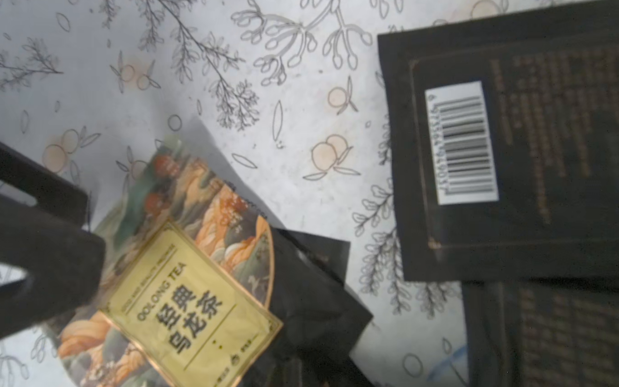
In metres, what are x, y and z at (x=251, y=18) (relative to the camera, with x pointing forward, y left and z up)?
(0.121, 0.023, 0.064)

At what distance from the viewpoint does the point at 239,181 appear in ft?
0.369

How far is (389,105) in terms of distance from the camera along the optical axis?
10.5 centimetres

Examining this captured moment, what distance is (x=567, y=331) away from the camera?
0.082 meters

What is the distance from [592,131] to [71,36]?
0.652ft

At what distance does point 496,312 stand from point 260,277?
6.8cm

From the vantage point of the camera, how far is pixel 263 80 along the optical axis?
0.117 metres

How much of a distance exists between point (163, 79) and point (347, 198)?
0.087 m

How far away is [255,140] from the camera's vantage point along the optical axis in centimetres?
11.4

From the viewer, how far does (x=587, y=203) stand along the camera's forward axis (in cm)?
9.0

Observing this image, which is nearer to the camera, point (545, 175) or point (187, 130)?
point (545, 175)

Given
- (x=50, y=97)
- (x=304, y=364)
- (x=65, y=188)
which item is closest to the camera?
(x=304, y=364)

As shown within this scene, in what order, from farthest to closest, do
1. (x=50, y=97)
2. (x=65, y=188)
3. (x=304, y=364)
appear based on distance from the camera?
(x=50, y=97) > (x=65, y=188) > (x=304, y=364)

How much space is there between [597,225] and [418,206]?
0.046 m

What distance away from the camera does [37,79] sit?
5.20 inches

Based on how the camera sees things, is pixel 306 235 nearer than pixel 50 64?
Yes

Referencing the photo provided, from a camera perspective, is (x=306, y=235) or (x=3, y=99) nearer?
(x=306, y=235)

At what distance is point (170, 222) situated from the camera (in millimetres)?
98

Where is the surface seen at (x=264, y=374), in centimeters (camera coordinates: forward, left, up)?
(9.3, 1.4, -5.3)

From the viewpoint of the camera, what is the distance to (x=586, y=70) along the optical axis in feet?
0.319

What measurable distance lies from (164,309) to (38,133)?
100mm

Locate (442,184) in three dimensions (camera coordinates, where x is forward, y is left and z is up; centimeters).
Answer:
(9.6, -4.0, 0.2)
